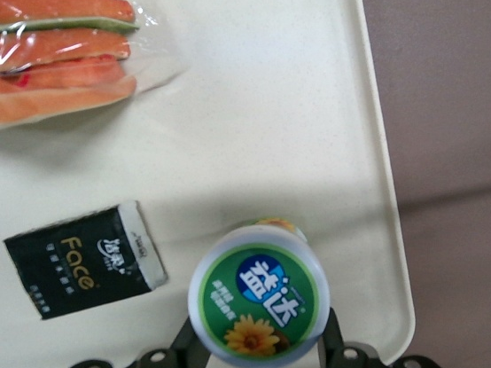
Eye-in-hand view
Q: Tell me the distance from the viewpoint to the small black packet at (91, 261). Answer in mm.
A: Looks like 191 millimeters.
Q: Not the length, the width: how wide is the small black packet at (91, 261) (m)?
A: About 0.051 meters.
